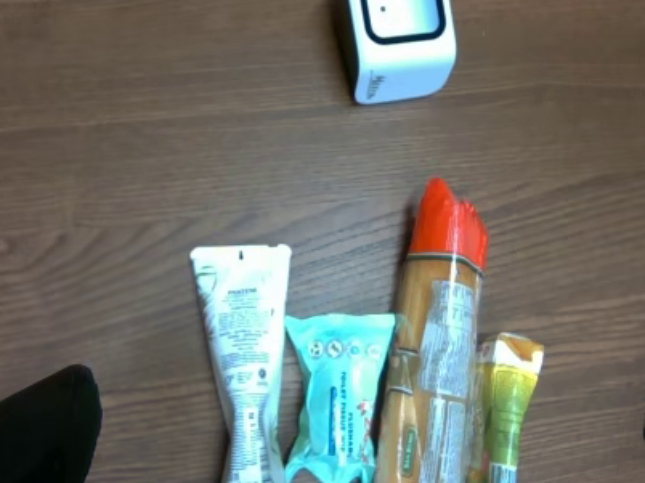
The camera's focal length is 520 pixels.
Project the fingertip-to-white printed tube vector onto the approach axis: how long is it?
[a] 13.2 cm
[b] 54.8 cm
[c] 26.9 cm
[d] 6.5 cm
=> [c]
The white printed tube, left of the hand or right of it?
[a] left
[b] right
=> [a]
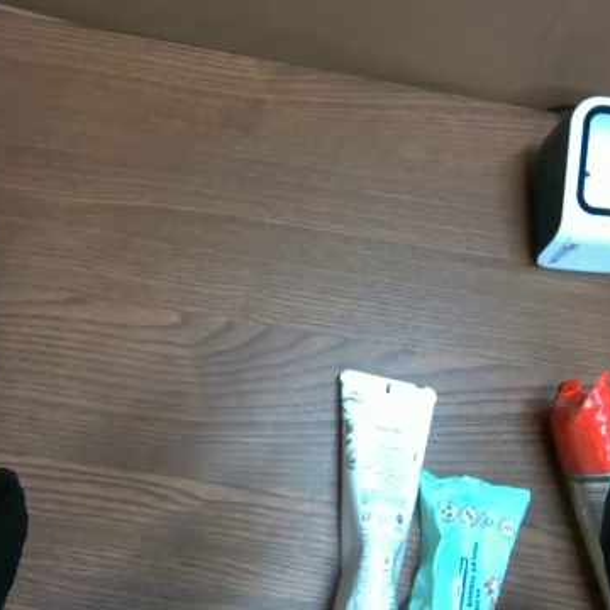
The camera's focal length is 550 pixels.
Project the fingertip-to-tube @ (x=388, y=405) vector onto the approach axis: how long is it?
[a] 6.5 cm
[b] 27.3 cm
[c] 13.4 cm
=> [b]
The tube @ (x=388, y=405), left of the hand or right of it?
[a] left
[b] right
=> [b]
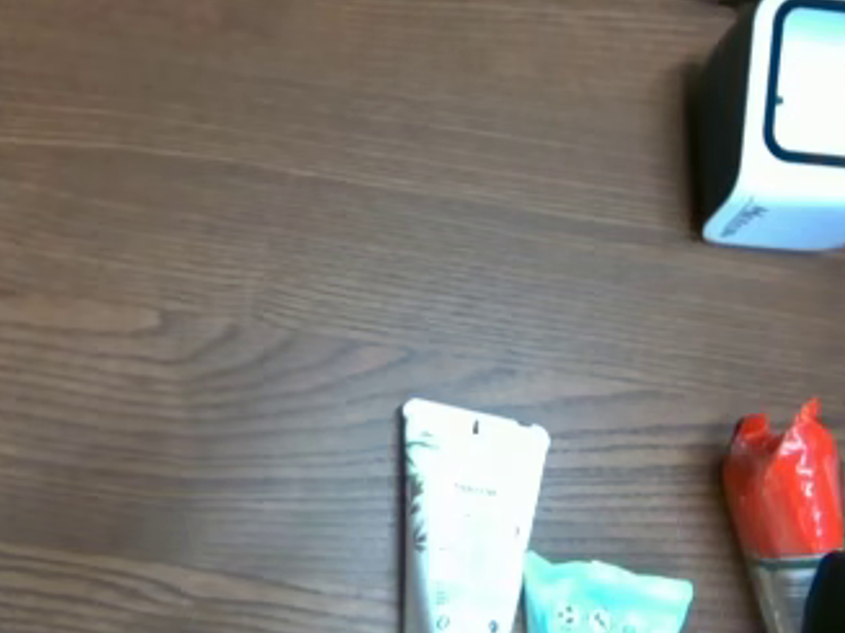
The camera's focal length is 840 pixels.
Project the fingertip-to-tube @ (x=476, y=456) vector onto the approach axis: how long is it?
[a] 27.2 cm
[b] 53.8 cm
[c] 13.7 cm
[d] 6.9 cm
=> [a]
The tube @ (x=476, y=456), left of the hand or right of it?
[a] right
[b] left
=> [a]
